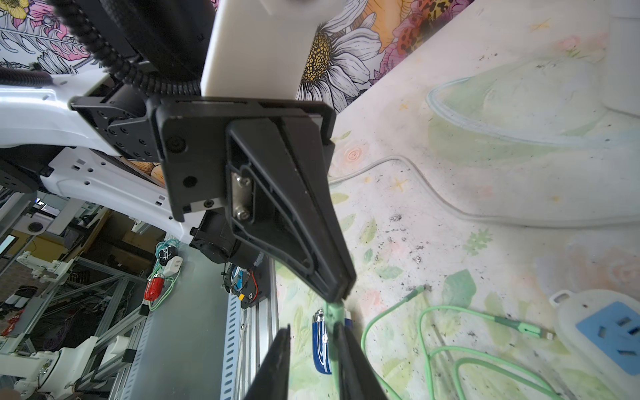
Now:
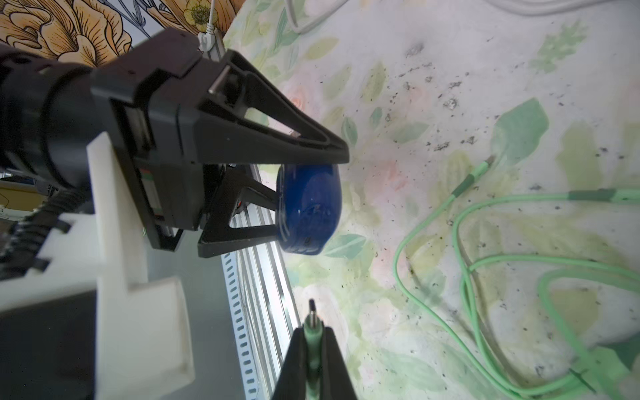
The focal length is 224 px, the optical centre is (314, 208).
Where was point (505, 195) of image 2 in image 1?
[452, 335]
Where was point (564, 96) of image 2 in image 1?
[483, 273]
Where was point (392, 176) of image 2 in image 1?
[376, 303]
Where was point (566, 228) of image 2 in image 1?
[492, 370]
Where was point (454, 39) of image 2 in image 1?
[420, 218]
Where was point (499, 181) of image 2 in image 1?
[448, 324]
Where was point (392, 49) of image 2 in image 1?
[382, 213]
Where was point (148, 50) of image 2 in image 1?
moved
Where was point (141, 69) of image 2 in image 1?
moved
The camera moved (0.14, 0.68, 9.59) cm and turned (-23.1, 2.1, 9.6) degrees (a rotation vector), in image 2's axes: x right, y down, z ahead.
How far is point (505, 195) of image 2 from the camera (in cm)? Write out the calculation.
Same point in image 1: (452, 335)
Lens distortion: small, but non-square pixels can throw off triangulation
Depth ~ 17.1 cm
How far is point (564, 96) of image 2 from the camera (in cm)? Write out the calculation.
Same point in image 1: (483, 273)
Lens distortion: small, but non-square pixels can throw off triangulation
Depth ~ 15.8 cm
